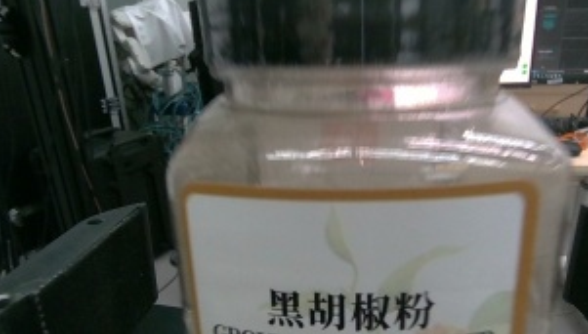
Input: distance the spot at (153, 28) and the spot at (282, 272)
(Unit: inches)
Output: 108.2 inches
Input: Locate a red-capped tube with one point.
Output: I can't spot any red-capped tube.
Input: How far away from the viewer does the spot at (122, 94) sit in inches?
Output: 88.9 inches
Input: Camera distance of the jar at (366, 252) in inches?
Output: 2.5 inches
